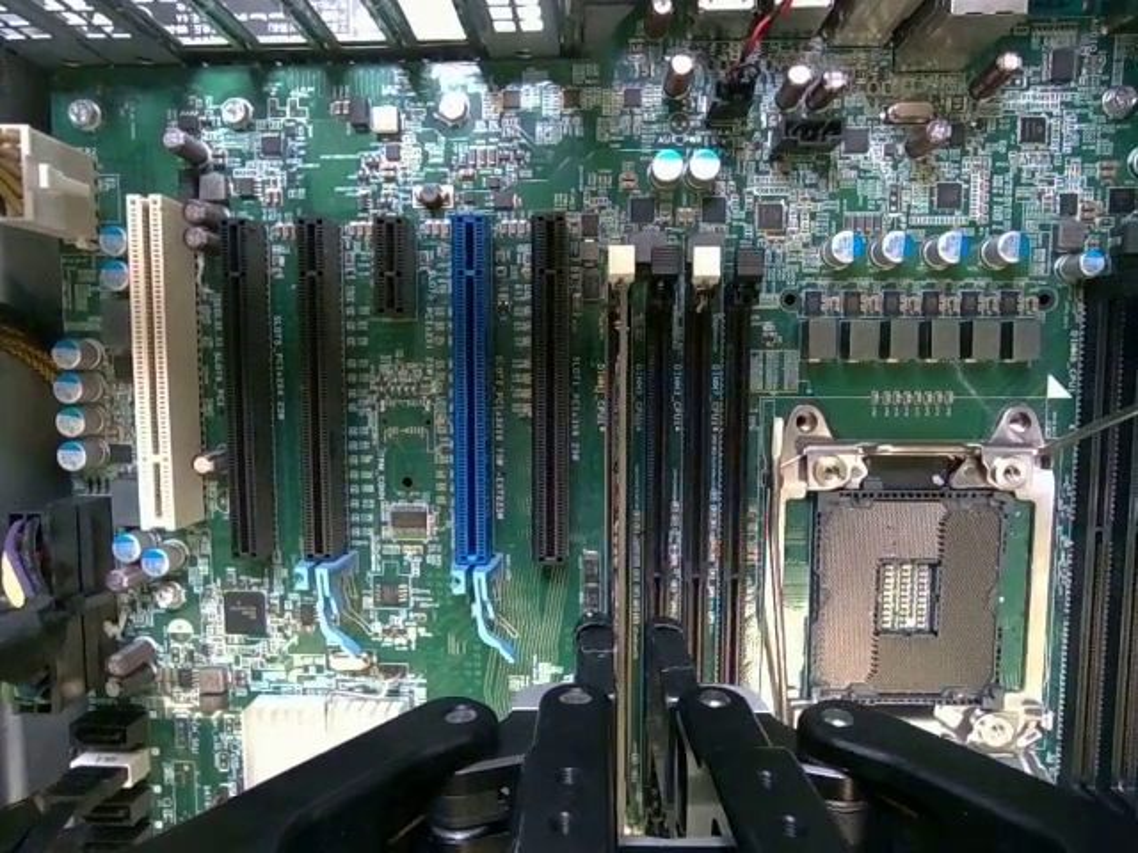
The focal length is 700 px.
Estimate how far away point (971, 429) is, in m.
0.184
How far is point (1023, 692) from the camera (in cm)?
18.8
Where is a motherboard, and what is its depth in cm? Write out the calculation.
Pixel: (456, 356)
Opposite edges: (60, 416), (1077, 412)
Apparent size = √((1077 - 60)² + (416 - 412)²) = 1017 px
True size ≈ 27.0 cm
Depth = focal length · true size / apparent size = 700 · 27.0 / 1017 = 18.6 cm
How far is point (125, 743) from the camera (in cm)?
19.3
